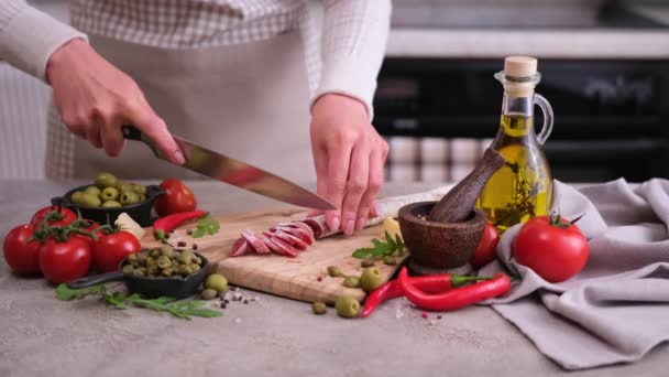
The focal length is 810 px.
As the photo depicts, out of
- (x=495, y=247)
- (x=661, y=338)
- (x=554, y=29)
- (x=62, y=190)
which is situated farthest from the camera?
(x=554, y=29)

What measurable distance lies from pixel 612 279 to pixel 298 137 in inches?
38.6

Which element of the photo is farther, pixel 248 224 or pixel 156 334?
pixel 248 224

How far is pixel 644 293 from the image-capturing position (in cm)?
113

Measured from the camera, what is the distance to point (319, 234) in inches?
54.8

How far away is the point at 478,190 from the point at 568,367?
1.04 feet

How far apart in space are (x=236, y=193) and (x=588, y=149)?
1.57 metres

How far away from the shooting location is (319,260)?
1.31 metres

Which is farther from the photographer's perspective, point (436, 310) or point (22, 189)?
point (22, 189)

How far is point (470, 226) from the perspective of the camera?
1.18 metres

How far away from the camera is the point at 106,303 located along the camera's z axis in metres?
1.18

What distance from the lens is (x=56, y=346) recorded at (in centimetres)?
106

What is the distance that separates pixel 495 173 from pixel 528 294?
0.69 ft

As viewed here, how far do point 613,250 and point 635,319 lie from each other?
187 millimetres

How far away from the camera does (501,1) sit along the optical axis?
11.0ft

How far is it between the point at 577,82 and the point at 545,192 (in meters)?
1.68

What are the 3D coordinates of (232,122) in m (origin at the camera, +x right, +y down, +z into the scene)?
(-0.25, -0.16, 1.96)

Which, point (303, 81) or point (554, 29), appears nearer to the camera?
point (303, 81)

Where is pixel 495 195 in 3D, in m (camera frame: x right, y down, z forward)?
(0.26, 0.01, 1.33)

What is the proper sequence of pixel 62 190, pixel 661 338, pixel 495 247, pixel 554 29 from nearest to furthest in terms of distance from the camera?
pixel 661 338
pixel 495 247
pixel 62 190
pixel 554 29

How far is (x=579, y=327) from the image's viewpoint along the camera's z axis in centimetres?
110

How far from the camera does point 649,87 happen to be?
113 inches

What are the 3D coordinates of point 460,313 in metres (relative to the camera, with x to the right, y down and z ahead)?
(0.18, 0.18, 1.15)
